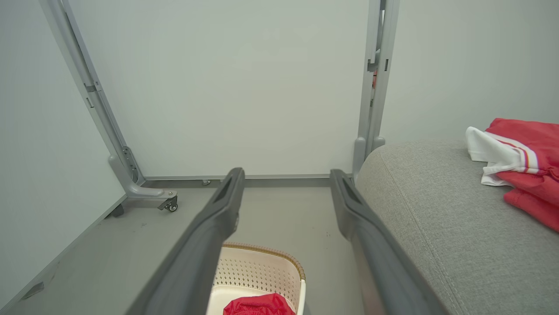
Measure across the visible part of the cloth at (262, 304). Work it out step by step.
True size ≈ 12.5 cm
Edges: (229, 304), (287, 304)
Size in pixels = 287 − 229 = 58 px
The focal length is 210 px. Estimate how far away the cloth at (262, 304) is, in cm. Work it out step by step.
Distance = focal length × true size / size in pixels = 210 × 12.5 / 58 = 45.3 cm
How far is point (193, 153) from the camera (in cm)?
87.8
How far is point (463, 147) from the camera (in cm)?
41.5
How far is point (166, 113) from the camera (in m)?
0.807
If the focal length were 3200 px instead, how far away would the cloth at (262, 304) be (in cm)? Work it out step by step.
Distance = focal length × true size / size in pixels = 3200 × 12.5 / 58 = 689.7 cm
